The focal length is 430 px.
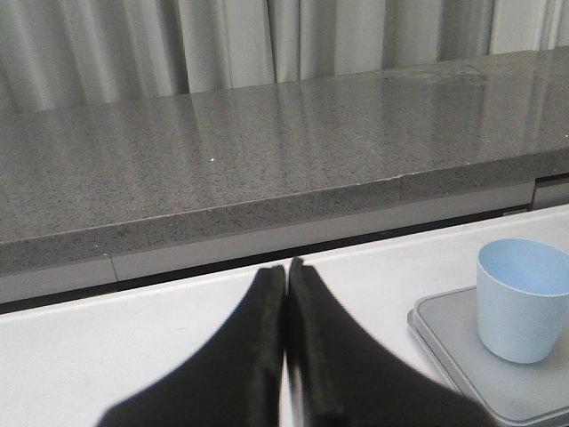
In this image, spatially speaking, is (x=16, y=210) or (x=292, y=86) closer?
(x=16, y=210)

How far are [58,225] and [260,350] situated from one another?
0.508 m

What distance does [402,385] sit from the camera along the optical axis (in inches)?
2.57

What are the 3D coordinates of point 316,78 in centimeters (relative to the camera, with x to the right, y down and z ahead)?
(8.1, -29.4, 111.8)

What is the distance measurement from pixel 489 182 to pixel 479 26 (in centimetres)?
76.4

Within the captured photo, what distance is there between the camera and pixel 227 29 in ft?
3.419

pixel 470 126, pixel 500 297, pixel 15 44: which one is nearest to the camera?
pixel 500 297

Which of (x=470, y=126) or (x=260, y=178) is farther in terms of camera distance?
(x=470, y=126)

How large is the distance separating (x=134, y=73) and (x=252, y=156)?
56.5 cm

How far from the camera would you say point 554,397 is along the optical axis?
1.094ft

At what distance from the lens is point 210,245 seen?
1.822ft

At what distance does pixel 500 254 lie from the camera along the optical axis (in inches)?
14.73

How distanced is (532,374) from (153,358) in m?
0.347

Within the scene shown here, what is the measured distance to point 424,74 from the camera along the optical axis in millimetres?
1061

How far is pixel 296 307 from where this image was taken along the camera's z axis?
0.098 meters

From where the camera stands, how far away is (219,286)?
542 mm

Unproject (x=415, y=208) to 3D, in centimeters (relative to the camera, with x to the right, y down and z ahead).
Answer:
(18.0, 2.1, 60.4)

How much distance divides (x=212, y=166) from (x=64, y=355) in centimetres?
30.0

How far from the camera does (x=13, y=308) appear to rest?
1.760 feet

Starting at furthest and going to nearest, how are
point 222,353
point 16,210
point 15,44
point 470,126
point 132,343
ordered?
1. point 15,44
2. point 470,126
3. point 16,210
4. point 132,343
5. point 222,353

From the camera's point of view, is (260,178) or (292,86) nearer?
(260,178)

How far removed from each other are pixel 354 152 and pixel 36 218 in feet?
1.403

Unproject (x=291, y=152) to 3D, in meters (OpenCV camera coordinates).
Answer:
(0.009, -0.063, 0.665)
